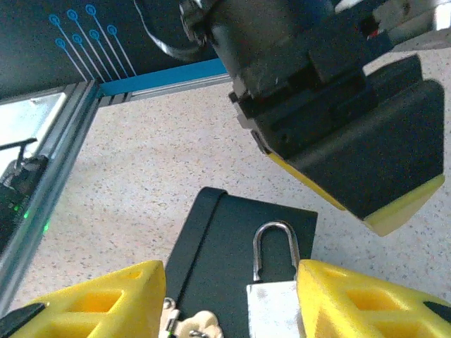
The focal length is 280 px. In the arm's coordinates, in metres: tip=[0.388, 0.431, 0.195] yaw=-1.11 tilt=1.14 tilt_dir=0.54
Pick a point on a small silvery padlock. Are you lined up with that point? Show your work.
Small silvery padlock: pixel (273, 303)
Going straight down, the gripper lands at: (249, 307)
Gap right in the image: about 0.012 m
Gap up in the image: about 0.001 m
Image right, in the arm's axes = (cos(yaw), sin(yaw)) = (cos(-1.11), sin(-1.11)) = (0.445, -0.896)
Image up, in the arm's axes = (-sin(yaw), cos(yaw)) = (0.896, 0.445)
Move = gap right * image right + gap up * image up = 0.012 * (0.445, -0.896) + 0.001 * (0.896, 0.445) = (0.006, -0.010) m
Goal = tip + move = (0.388, 0.431) + (0.006, -0.010) = (0.394, 0.421) m
Distance to move = sqrt(0.006^2 + (-0.010)^2) = 0.012 m
Lined up (within 0.02 m)? 0.012 < 0.02, so yes
